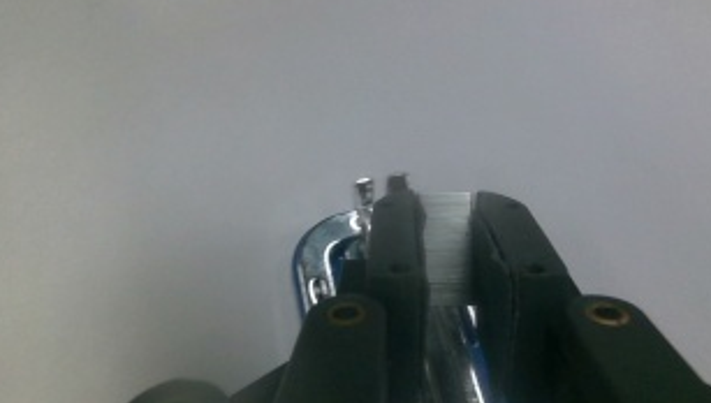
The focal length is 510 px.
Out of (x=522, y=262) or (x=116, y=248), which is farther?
(x=116, y=248)

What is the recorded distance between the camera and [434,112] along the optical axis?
193 mm

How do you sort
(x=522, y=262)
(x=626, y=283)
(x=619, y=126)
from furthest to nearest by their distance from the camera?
1. (x=619, y=126)
2. (x=626, y=283)
3. (x=522, y=262)

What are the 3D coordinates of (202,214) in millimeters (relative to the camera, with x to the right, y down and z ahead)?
(-51, 4, 176)

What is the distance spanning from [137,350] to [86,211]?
2.11 inches

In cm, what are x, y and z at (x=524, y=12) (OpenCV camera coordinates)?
(7.5, -8.4, 21.7)

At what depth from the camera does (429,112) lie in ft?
0.632

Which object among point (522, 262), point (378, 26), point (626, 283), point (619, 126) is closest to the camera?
point (522, 262)

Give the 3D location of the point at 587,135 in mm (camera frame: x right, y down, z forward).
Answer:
(89, -25, 185)

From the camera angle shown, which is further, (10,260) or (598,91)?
(598,91)

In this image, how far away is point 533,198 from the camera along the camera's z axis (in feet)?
0.569

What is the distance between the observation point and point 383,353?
62mm

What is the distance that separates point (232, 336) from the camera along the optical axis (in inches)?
6.12

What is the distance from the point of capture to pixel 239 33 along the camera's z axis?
0.706 ft

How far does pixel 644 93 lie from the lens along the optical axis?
0.635 feet

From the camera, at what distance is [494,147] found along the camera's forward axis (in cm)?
18.4

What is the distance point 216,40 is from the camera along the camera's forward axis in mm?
214

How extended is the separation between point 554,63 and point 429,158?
0.072m

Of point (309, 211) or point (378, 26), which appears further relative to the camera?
point (378, 26)

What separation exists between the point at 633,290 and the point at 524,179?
52mm

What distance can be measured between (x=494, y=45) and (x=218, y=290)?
14.6 cm

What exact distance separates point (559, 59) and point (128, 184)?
0.173 metres

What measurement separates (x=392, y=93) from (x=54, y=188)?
0.125 metres
